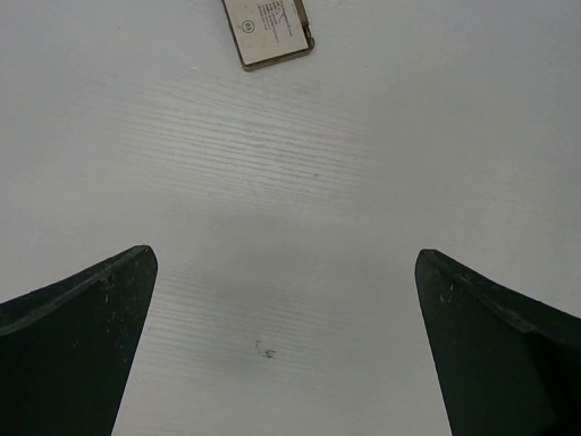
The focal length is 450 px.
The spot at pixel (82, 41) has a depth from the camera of 11.5 inches.
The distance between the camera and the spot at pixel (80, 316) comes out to 4.0 inches.
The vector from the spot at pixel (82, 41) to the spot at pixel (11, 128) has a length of 2.9 inches.
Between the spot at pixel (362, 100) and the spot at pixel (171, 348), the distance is 8.5 inches.
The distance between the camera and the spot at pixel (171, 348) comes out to 12.1 inches.
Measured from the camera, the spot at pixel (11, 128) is 11.5 inches away.
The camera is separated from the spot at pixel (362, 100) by 12.2 inches.
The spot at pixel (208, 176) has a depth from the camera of 12.0 inches.
